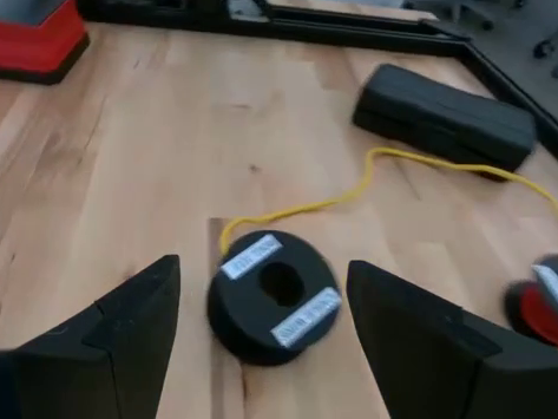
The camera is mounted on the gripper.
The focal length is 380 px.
Q1. Would the small round black plastic reel at x=274, y=299 go between two walls 7 inches apart? (Y/N)
A1. Y

Q2. Give the depth of the small round black plastic reel at x=274, y=299 relative to the camera. (in inches) Round it. Spell it out.
A2. eight inches

